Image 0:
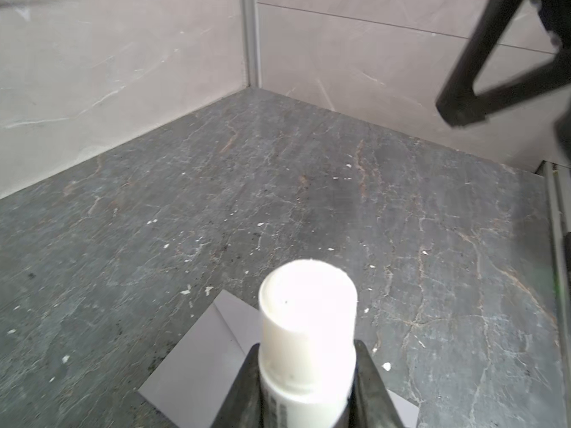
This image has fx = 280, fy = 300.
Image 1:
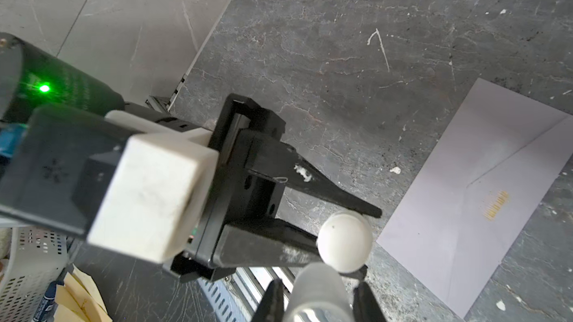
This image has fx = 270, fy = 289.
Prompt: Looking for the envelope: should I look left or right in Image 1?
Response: right

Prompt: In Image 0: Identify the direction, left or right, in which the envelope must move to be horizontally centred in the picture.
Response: right

